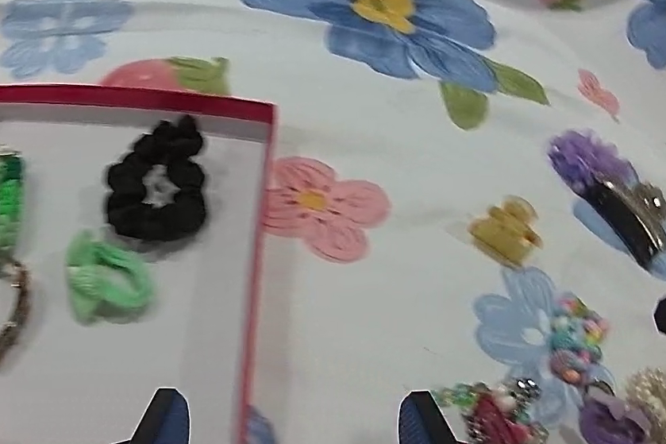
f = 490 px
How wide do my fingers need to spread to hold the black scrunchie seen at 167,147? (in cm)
5.4
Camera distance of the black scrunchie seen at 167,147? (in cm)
25.5
